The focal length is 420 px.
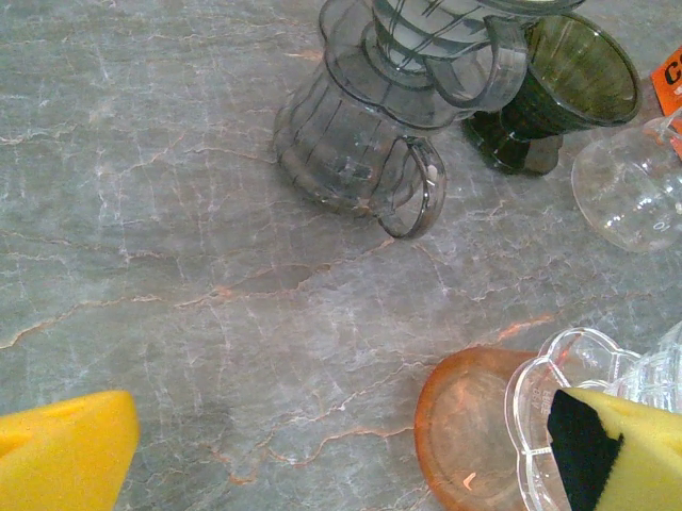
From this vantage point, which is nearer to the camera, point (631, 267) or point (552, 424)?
point (552, 424)

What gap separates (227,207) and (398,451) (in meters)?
0.183

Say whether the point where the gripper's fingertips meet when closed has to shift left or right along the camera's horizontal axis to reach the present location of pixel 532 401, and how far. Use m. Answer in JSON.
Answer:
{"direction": "right", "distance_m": 0.083}

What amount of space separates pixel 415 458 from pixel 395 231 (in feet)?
0.451

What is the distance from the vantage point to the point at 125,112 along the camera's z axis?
0.898 ft

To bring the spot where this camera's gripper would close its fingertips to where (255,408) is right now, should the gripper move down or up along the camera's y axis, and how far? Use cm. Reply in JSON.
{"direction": "down", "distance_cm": 5.0}

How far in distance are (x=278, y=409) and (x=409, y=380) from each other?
0.084 metres

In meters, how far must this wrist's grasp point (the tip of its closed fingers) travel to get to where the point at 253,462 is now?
0.156

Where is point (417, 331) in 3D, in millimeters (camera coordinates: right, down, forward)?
(54, 50, 277)

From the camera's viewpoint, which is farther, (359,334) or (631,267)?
(631,267)

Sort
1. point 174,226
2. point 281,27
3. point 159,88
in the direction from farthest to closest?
point 281,27 → point 159,88 → point 174,226

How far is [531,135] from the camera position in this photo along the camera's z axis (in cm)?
33.6

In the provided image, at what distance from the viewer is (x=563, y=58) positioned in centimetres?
33.3

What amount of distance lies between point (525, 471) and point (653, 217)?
0.303 metres

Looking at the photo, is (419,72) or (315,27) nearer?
(419,72)

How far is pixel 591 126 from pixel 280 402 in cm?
27.5

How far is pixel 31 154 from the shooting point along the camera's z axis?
247mm

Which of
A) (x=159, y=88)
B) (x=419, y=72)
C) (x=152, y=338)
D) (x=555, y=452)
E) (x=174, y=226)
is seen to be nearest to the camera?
(x=555, y=452)

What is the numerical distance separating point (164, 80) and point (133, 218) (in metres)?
0.108

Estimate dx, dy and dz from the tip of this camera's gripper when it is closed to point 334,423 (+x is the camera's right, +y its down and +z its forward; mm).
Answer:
(-2, 62, 148)

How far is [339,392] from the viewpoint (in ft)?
0.814

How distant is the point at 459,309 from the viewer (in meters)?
0.292

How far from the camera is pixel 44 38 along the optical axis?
276 millimetres

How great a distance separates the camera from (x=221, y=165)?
0.280 meters

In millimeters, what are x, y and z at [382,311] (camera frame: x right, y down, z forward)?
(30, 36, 275)

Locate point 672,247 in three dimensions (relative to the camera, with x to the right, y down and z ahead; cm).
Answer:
(30.8, -0.8, 37.9)

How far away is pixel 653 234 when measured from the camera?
1.192 ft
